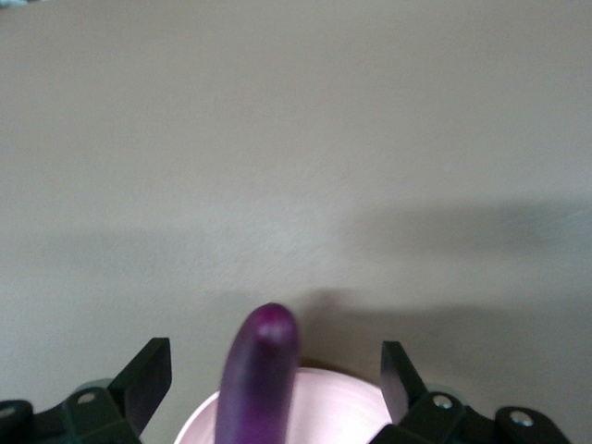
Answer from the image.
The camera depth at point (547, 273) is 0.21m.
The estimated depth of point (192, 400) from the camera is 0.25m.
Looking at point (217, 253) and point (22, 216), what sits nearer the lens is point (217, 253).
Straight-line distance, point (76, 320) to point (217, 253): 0.13m.
Point (76, 320) appears at a camera distance of 0.28m.
The distance between the camera and point (122, 178) comes out to 0.28m.
The distance between the lens and point (305, 372) is 0.21m.
